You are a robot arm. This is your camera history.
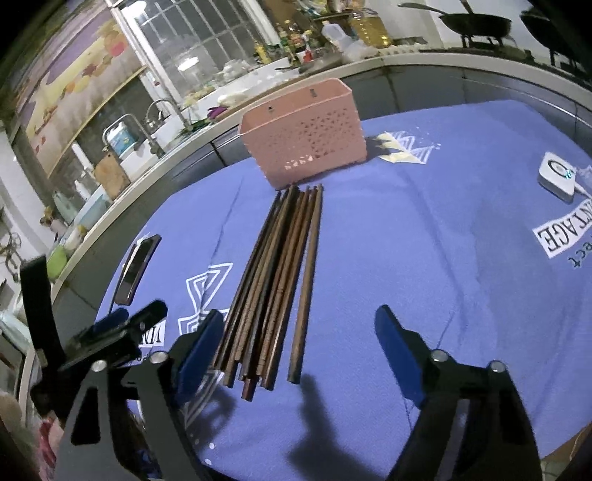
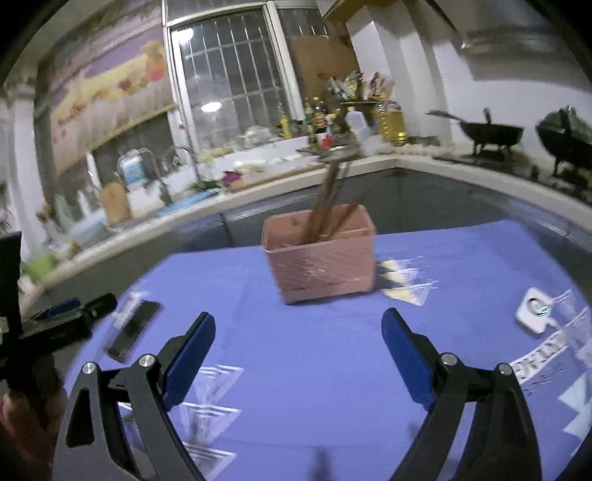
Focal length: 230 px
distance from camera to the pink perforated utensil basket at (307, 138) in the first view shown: 276 mm
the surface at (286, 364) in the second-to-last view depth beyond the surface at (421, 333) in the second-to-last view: 29 mm
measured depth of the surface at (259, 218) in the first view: 309 mm
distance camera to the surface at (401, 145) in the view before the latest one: 294 mm
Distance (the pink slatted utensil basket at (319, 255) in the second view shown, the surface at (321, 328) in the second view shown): 106 mm
